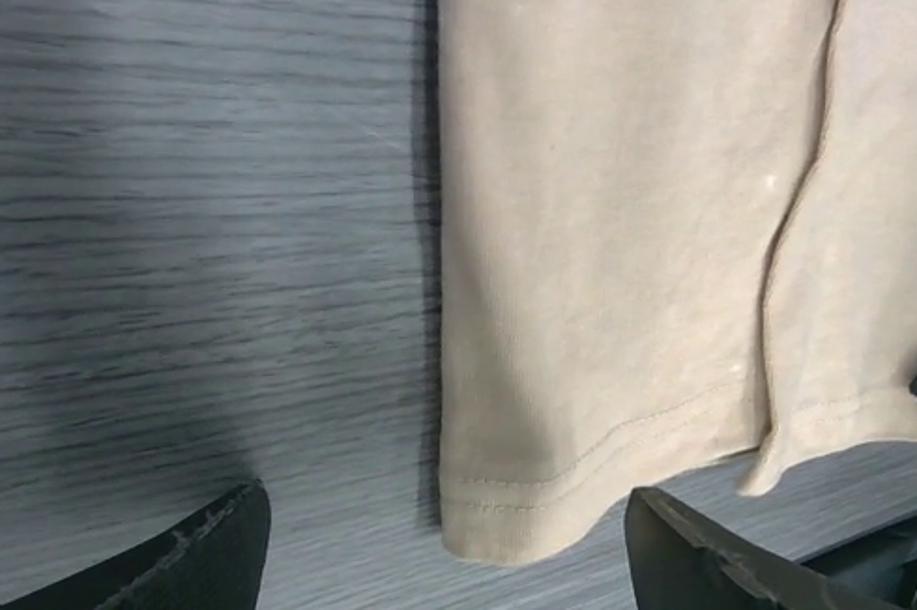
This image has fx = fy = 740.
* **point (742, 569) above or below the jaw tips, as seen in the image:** Below.
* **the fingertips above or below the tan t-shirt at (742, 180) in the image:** Below.
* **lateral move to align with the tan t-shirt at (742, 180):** Right: 0.074 m.
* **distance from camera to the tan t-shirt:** 0.186 m.
